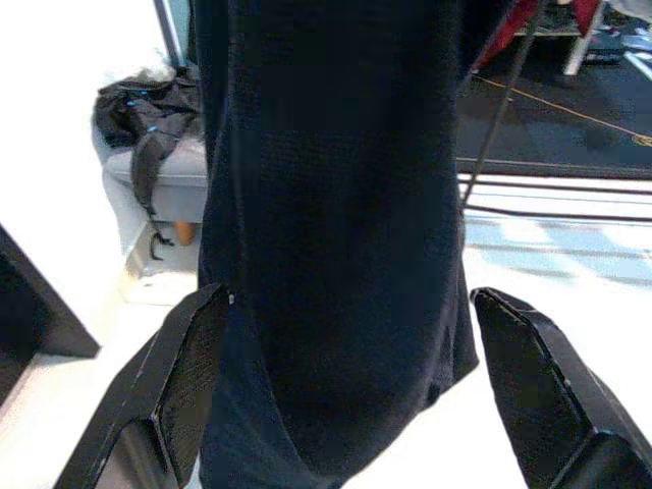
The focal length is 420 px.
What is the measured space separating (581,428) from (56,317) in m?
0.94

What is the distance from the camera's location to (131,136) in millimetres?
900

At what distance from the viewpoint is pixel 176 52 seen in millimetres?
1193

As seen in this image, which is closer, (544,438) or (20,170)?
(544,438)

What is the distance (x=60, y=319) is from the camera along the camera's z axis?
806 millimetres

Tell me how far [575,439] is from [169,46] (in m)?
1.35

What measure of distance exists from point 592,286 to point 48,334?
1301mm

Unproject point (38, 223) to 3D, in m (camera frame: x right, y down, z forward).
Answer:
(-0.553, -0.038, 0.772)

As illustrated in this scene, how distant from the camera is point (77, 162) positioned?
0.86 m

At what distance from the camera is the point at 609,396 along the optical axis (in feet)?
0.23

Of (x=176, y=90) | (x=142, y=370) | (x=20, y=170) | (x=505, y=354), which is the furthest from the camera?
(x=176, y=90)

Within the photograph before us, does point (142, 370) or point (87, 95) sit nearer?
point (142, 370)

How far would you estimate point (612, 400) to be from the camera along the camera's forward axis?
70mm

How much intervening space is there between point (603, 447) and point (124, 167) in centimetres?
101.8

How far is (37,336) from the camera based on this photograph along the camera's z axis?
2.762ft

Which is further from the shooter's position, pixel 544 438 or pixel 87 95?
pixel 87 95

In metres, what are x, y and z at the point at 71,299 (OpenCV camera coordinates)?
(-0.538, 0.115, 0.849)

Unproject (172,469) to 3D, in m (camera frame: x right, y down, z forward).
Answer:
(-0.028, 0.040, 0.072)

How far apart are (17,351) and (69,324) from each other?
5.38 inches

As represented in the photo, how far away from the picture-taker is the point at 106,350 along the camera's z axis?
90.7 centimetres

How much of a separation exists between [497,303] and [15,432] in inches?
40.42

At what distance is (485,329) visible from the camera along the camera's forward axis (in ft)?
0.34

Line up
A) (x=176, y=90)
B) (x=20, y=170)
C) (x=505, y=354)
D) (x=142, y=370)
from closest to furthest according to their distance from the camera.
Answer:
(x=142, y=370) → (x=505, y=354) → (x=20, y=170) → (x=176, y=90)
